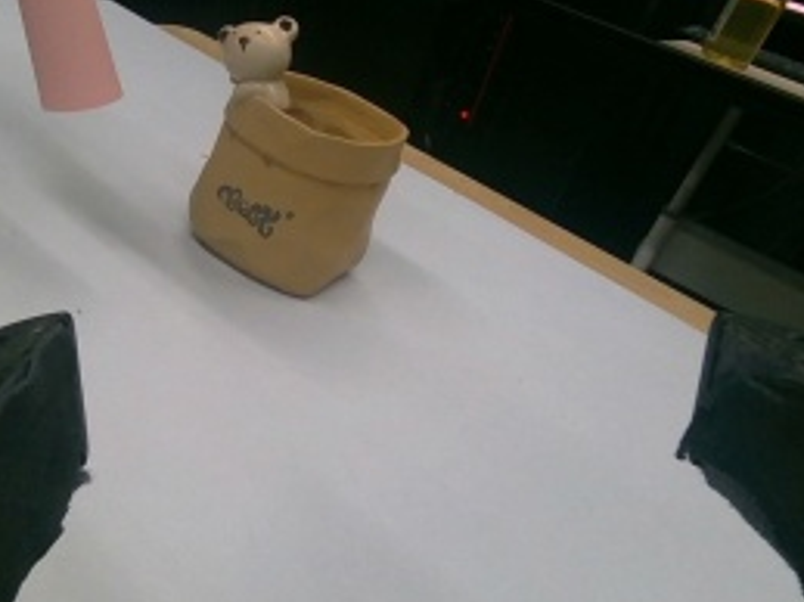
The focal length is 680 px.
How wide is the tan sack-shaped pot where the fingers would close on it?
Just about 72 mm.

Find the depth of the small bear.
I'd say 264 mm.

Depth of the tan sack-shaped pot from the viewer?
It's 268 mm away.

